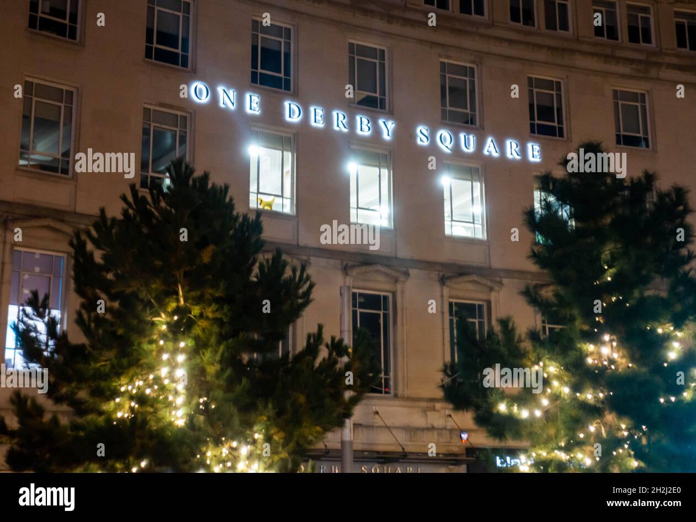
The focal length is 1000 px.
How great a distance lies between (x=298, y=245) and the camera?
1082 inches

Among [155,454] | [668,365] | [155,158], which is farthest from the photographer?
[155,158]

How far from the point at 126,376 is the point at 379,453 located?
11241 mm

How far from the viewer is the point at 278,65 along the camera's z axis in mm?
28816

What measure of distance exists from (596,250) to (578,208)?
108 cm

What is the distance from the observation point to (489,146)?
31226 mm

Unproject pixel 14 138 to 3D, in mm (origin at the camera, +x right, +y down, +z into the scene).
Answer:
(-8103, -2971, 24266)

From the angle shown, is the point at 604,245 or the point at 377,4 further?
the point at 377,4

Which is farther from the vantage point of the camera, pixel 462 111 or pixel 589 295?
pixel 462 111

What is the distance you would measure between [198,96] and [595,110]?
13.6 m

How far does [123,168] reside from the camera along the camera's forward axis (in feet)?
83.9

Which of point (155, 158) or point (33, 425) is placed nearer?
point (33, 425)

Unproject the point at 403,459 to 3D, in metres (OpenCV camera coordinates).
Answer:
(1.52, 5.47, 27.40)

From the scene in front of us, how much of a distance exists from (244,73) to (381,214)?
18.7 ft

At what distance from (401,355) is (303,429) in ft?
36.9

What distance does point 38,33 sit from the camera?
25.1 meters

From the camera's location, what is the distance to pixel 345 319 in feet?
69.3

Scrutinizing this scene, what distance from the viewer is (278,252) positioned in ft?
62.4

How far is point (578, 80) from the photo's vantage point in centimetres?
3295

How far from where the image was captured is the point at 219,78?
27.6 metres

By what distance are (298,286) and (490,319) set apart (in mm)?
12306

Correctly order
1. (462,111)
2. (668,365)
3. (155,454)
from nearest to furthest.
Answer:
(155,454) → (668,365) → (462,111)

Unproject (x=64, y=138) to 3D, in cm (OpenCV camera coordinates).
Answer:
(-716, -309, 2523)
